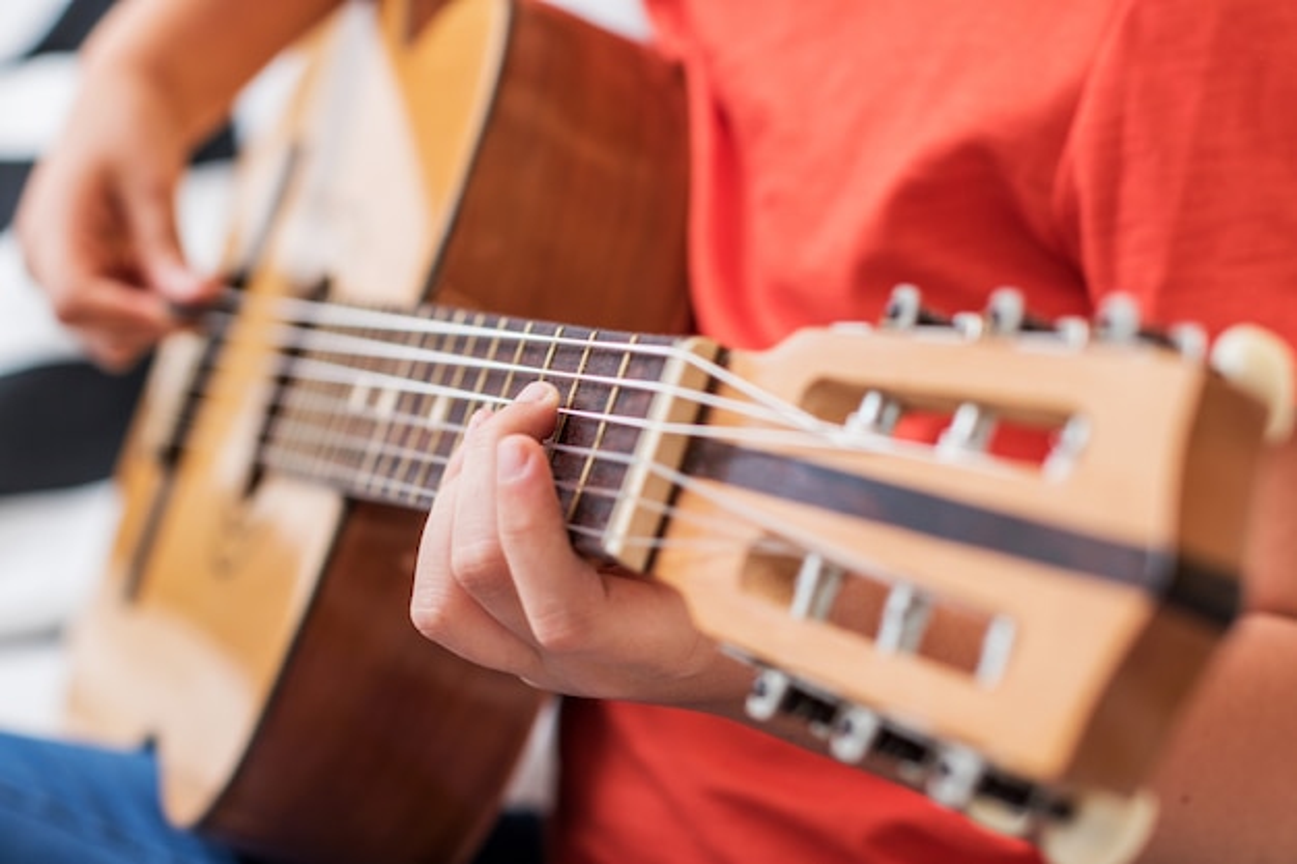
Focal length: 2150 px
the guitar neck depth from viewpoint (cm)	89.8
